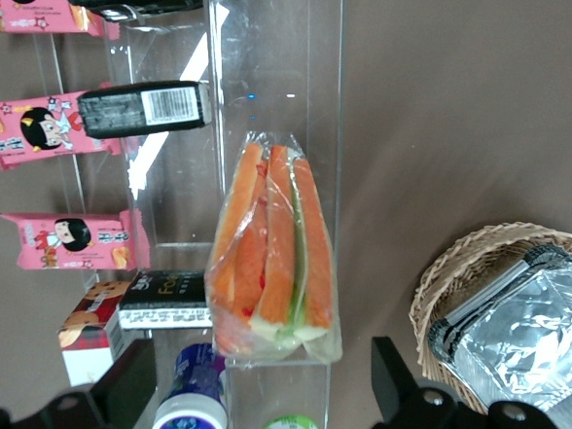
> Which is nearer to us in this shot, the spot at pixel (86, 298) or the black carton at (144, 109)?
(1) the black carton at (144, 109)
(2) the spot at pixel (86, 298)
1
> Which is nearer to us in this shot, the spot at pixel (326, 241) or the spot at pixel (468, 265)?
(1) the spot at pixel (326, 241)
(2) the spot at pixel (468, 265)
1
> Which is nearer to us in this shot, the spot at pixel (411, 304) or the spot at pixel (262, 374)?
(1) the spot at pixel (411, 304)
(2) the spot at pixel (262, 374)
2
